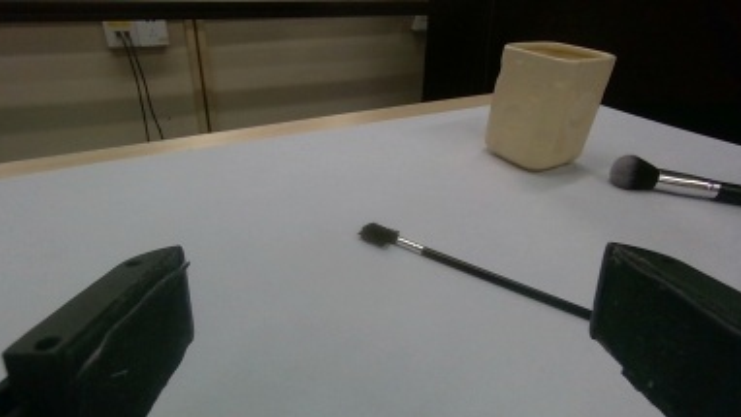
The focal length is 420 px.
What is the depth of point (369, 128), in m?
0.503
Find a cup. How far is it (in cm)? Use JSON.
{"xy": [553, 78], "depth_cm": 36.9}
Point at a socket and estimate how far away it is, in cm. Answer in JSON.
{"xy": [148, 33], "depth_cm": 125.2}
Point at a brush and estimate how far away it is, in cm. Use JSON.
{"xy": [381, 237], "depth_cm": 30.8}
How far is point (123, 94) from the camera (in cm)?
130.4
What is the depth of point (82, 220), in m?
0.315
